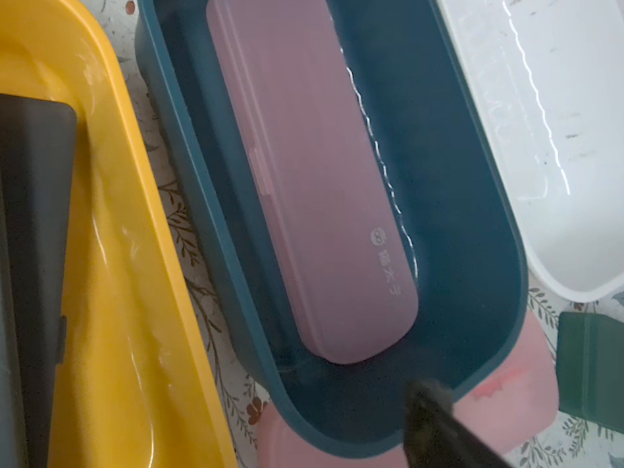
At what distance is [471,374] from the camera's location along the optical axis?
9.87 inches

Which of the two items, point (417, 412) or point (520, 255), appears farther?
point (520, 255)

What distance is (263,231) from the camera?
0.254m

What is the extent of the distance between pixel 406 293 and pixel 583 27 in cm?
23.9

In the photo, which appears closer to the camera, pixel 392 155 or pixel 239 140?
pixel 239 140

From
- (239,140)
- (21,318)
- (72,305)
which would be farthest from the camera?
(239,140)

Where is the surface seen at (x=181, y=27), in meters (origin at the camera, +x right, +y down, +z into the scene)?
(-0.074, -0.111, 0.234)

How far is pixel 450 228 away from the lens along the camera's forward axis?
0.295 metres

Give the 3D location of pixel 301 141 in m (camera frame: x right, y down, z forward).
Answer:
(-0.008, -0.050, 0.254)

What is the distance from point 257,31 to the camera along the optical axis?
243 millimetres

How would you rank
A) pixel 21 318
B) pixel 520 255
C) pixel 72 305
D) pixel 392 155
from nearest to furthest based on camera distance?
1. pixel 21 318
2. pixel 72 305
3. pixel 520 255
4. pixel 392 155

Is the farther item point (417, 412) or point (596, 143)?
point (596, 143)

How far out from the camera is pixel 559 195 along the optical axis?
16.06 inches

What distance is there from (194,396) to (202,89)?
0.153 metres

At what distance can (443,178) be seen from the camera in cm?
28.8

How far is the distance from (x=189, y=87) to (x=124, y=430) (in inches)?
6.74

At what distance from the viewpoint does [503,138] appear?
385mm

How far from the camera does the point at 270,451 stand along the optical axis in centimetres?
25.0

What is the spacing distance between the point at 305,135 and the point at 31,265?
0.520ft

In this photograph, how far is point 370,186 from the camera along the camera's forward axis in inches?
10.95

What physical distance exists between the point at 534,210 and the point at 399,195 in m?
0.139

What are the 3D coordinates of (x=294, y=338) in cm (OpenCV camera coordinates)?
(-1.3, 5.4, 26.6)

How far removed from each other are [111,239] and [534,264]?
0.229 meters
